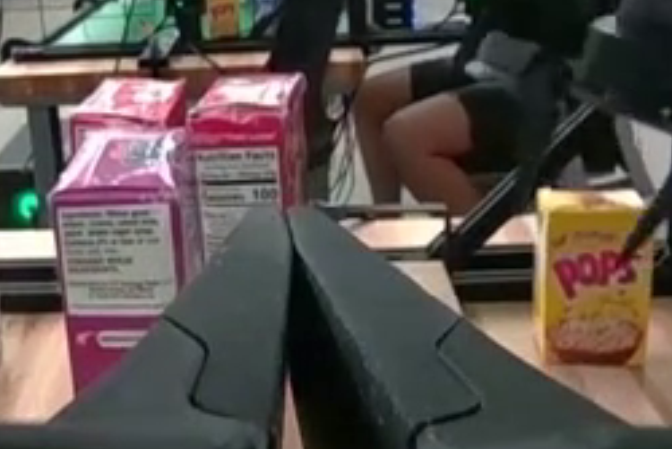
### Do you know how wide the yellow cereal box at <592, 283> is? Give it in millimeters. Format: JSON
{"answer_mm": 76}

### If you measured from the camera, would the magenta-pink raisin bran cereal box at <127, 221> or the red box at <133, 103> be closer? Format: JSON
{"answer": "magenta-pink raisin bran cereal box"}

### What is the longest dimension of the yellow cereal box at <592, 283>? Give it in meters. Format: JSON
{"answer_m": 0.130}

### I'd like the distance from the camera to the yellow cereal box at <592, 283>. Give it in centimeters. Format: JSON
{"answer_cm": 62.1}

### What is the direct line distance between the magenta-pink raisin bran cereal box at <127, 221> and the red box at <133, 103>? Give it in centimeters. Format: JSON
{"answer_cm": 11.5}

